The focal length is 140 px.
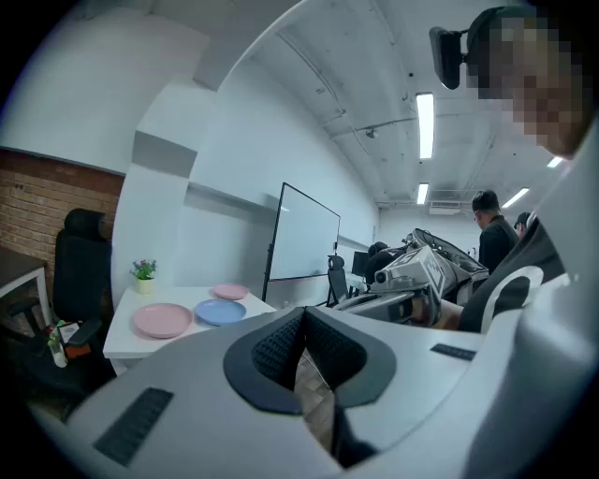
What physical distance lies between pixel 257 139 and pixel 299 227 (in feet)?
3.277

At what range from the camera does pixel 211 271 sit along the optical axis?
1.104 m

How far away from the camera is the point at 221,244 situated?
1165 mm

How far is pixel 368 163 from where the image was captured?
2.874 metres

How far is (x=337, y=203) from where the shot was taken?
2.504 m

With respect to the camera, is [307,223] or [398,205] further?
[398,205]

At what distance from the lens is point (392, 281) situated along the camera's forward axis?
17.6 centimetres

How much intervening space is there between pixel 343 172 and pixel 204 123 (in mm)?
2607

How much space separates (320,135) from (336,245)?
1822 mm

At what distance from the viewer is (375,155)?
2.732 metres

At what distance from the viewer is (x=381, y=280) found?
19.6cm

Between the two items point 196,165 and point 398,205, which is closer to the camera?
point 196,165

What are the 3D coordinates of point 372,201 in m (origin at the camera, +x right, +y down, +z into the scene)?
(2.344, -1.251, 4.412)

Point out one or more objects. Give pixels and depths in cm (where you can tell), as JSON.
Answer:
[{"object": "whiteboard", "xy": [304, 234], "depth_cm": 157.3}, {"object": "small potted plant", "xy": [142, 276]}]

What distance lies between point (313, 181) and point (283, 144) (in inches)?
26.14

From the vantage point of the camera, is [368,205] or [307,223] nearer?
[307,223]

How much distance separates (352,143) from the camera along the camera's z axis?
2.368m

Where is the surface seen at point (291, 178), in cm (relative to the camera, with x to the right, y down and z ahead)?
(-12.8, -71.1, 158.1)
